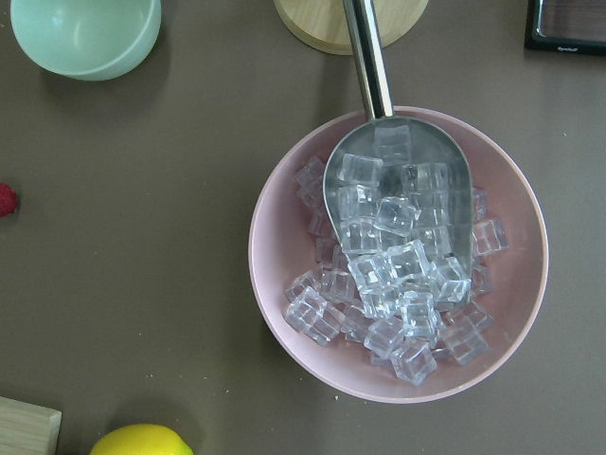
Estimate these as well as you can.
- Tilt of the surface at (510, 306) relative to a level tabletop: 79°
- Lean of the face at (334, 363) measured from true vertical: 13°
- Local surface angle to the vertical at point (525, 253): 11°
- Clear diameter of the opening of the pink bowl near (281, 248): 19.0cm
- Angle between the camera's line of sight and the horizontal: 82°
